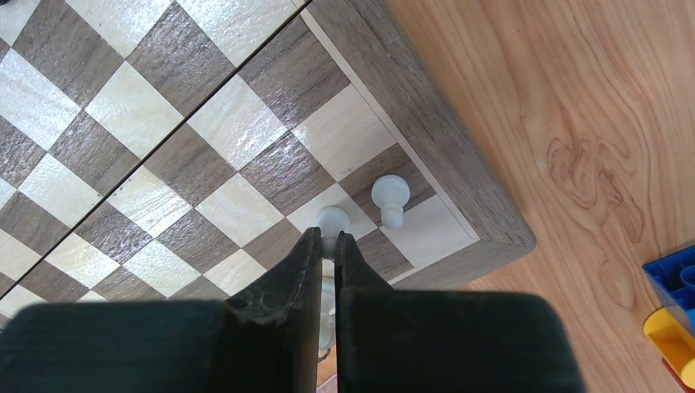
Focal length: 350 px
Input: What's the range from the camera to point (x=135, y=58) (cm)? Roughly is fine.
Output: 13 centimetres
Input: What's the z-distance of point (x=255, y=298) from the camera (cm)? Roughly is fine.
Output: 8 centimetres
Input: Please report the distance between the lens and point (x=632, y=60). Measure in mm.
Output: 142 millimetres
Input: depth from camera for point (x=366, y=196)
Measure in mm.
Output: 153 millimetres
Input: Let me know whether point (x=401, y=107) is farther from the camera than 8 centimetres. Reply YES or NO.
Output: YES
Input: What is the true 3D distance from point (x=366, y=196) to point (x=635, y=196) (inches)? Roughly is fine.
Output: 5 inches
